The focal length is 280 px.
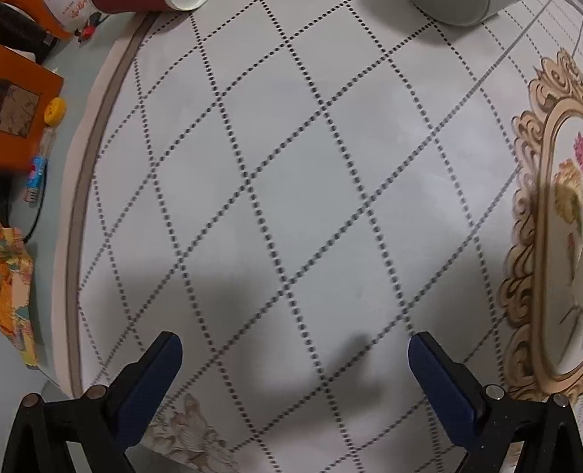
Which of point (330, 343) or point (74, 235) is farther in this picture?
point (74, 235)

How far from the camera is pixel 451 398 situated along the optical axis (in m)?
0.066

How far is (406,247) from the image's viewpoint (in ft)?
0.454

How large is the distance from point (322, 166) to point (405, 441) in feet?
0.599

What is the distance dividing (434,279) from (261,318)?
0.323 ft

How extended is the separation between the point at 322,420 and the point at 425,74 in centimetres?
22.8

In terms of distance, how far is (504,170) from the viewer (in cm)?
13.1

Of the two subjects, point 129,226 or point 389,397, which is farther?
point 129,226

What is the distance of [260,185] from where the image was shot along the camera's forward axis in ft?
0.490

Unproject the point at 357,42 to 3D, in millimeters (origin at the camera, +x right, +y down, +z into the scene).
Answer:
(43, -129, 145)

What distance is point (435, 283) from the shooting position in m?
0.135

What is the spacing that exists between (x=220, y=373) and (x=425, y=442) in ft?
0.482

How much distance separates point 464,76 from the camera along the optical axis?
0.135m

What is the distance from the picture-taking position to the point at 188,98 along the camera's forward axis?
0.517 ft

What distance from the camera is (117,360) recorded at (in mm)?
159

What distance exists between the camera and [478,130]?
13.4 centimetres

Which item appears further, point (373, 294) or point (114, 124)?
point (114, 124)

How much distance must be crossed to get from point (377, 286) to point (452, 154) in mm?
90

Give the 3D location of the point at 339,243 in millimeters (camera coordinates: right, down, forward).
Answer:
(25, 4, 143)

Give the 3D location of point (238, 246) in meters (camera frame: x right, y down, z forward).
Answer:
(-0.029, 0.006, 0.149)

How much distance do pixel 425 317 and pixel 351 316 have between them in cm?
4.3
